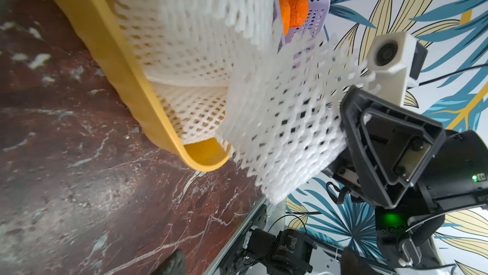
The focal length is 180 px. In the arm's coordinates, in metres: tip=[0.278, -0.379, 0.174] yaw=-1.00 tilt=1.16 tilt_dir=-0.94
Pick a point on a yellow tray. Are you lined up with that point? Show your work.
Yellow tray: at (81, 2)
Where the gripper would land, going straight down: (92, 184)
Gap right in the image: about 0.006 m (measured parallel to the ground, though from here the point appears left of the landing spot)
Gap up in the image: about 0.111 m
Image right, in the arm's axes = (cos(yaw), sin(yaw)) = (cos(-1.00), sin(-1.00)) = (0.540, -0.841)
Image up, in the arm's axes = (-sin(yaw), cos(yaw)) = (0.841, 0.540)
Move = gap right * image right + gap up * image up = 0.006 * (0.540, -0.841) + 0.111 * (0.841, 0.540) = (0.097, 0.055) m
New position = tip + move = (0.278, -0.379) + (0.097, 0.055) = (0.375, -0.324) m
Length of the move = sqrt(0.097^2 + 0.055^2) = 0.112 m
Lined up (within 0.02 m)? 0.112 >= 0.02, so no
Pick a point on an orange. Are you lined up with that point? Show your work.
Orange: at (298, 3)
Where the gripper would land, going straight down: (92, 184)
Gap right in the image: about 0.370 m
Gap up in the image: about 0.186 m
Image right, in the arm's axes = (cos(yaw), sin(yaw)) = (cos(-1.00), sin(-1.00)) = (0.540, -0.841)
Image up, in the arm's axes = (-sin(yaw), cos(yaw)) = (0.841, 0.540)
Move = gap right * image right + gap up * image up = 0.370 * (0.540, -0.841) + 0.186 * (0.841, 0.540) = (0.356, -0.211) m
New position = tip + move = (0.278, -0.379) + (0.356, -0.211) = (0.634, -0.590) m
Length of the move = sqrt(0.356^2 + (-0.211)^2) = 0.414 m
Lined up (within 0.02 m)? 0.414 >= 0.02, so no
